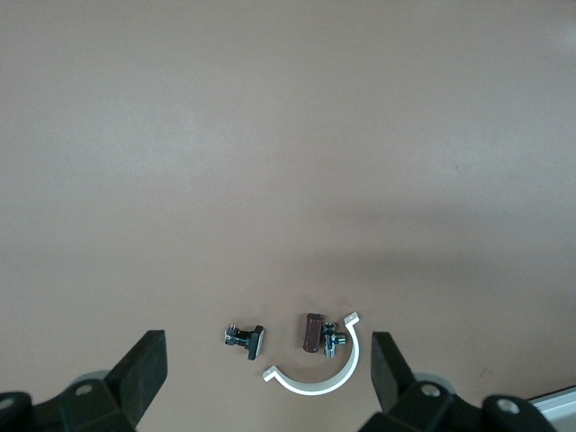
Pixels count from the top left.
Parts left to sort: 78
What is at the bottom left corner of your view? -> A black gripper finger
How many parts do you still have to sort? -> I still have 78 parts left to sort.
depth from camera for the white curved plastic clip at (x=325, y=388)
(Unit: inches) Answer in a sentence. -> From where the picture was taken, the white curved plastic clip at (x=325, y=388) is about 24.3 inches away.
What's the 3D distance the white curved plastic clip at (x=325, y=388) to the spot at pixel (x=166, y=54)? (Unit: inches) Answer in a sentence. -> The distance from the white curved plastic clip at (x=325, y=388) to the spot at pixel (x=166, y=54) is 24.7 inches.
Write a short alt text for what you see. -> A few small parts, one of them a white curved piece, lie on a plain surface between two black gripper fingers.
Is the gap between the camera and the spot at pixel (x=70, y=110) smaller than 14 inches? -> No.
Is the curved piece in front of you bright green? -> No, it's white.
